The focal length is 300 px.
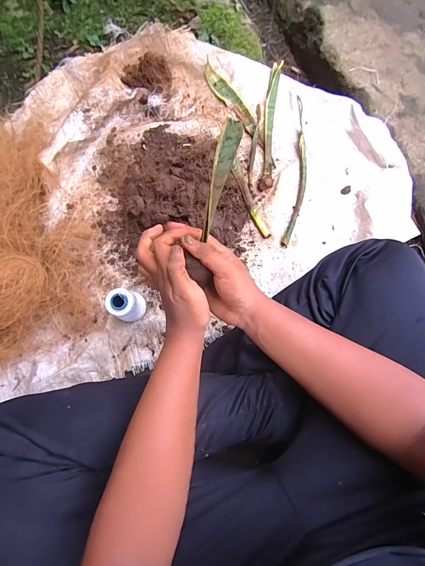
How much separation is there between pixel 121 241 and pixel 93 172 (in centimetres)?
16.7

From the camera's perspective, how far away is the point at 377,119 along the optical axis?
675 mm

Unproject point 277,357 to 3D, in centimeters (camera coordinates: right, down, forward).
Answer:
(8.6, 9.9, 39.9)

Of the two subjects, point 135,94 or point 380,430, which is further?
point 135,94

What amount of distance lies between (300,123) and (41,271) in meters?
0.605

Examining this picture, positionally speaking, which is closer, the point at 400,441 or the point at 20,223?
the point at 400,441

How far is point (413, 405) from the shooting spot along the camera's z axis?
33.1 centimetres

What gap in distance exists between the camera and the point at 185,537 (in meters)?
0.370

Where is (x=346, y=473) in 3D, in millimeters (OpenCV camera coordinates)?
(169, 239, 379)

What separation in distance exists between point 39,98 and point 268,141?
502 mm

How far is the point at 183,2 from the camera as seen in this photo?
0.741 m

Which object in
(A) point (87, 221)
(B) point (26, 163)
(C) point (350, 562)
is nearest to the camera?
(C) point (350, 562)

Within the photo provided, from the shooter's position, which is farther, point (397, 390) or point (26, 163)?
point (26, 163)

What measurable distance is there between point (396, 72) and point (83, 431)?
97.0 cm

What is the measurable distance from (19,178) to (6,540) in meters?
0.517

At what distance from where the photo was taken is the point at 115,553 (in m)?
0.280

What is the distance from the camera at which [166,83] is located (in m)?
0.673

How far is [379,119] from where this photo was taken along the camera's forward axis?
0.675m

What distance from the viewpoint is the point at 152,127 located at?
653 mm

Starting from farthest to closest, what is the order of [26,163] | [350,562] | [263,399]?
[26,163]
[263,399]
[350,562]

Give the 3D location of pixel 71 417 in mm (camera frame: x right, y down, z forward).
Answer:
(-175, 167, 375)

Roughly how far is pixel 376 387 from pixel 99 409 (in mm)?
341

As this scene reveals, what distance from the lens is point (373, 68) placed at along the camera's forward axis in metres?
0.720
